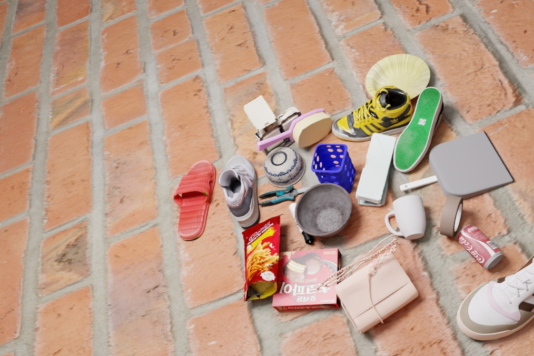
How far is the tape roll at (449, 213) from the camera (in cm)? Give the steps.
Edge pixels: (456, 196), (446, 235)
Actual size parallel to the image plane: about 9.4 cm
Apparent size = sqrt((456 - 446)^2 + (235 - 196)^2) = 40 px
Focal length: about 480 px
Distance = focal length * actual size / apparent size = 480 * 9.4 / 40 = 112.8 cm
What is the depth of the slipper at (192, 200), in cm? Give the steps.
Edge pixels: (201, 160), (183, 239)
Actual size parallel to the image plane: about 22.7 cm
Apparent size = sqrt((201 - 183)^2 + (239 - 160)^2) = 81 px
Distance = focal length * actual size / apparent size = 480 * 22.7 / 81 = 134.5 cm
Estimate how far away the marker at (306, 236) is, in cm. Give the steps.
Edge pixels: (291, 203), (311, 244)
Actual size parallel to the image plane: about 11.7 cm
Apparent size = sqrt((311 - 291)^2 + (244 - 203)^2) = 46 px
Distance = focal length * actual size / apparent size = 480 * 11.7 / 46 = 122.1 cm
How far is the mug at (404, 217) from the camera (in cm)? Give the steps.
Edge pixels: (408, 195), (408, 239)
Actual size parallel to the image plane: about 10.7 cm
Apparent size = 239 - 195 = 44 px
Distance = focal length * actual size / apparent size = 480 * 10.7 / 44 = 116.7 cm
